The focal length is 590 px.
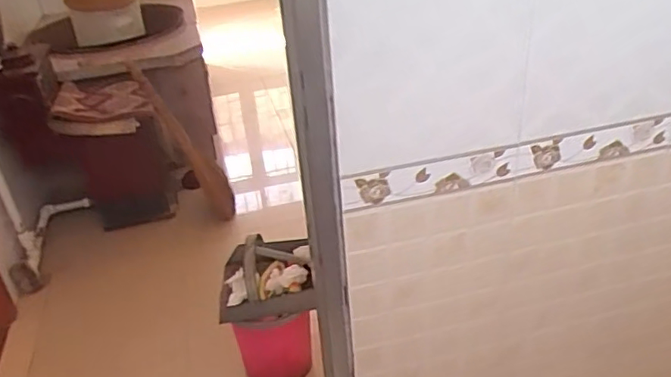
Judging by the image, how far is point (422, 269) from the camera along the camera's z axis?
104.3 cm

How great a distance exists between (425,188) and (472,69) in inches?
8.50

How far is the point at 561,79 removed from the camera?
2.983 ft

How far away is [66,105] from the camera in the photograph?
7.904ft

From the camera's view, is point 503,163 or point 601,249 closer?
point 503,163

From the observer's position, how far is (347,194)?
93.0 centimetres

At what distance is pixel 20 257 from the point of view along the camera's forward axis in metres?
2.25

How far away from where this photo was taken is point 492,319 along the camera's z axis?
3.786ft

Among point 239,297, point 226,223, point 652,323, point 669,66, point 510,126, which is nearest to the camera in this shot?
point 669,66

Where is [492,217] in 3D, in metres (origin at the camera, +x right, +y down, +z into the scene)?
(0.270, 0.050, 1.011)

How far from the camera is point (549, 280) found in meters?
1.13

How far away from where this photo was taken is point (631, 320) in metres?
1.28

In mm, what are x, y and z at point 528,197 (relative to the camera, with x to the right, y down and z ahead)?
(330, 15, 1007)

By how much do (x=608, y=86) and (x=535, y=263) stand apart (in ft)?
1.15

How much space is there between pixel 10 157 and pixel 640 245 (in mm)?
2294

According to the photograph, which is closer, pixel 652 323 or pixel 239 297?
pixel 652 323

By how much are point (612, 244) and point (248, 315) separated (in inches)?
36.64

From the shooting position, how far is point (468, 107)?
1.06 m

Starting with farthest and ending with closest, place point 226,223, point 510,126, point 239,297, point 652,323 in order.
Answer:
point 226,223
point 239,297
point 652,323
point 510,126

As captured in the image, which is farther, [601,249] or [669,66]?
[601,249]

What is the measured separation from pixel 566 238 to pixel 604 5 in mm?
426

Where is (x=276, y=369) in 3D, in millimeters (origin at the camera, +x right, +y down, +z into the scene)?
(-172, 525, 1701)

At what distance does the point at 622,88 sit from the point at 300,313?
100.4 centimetres
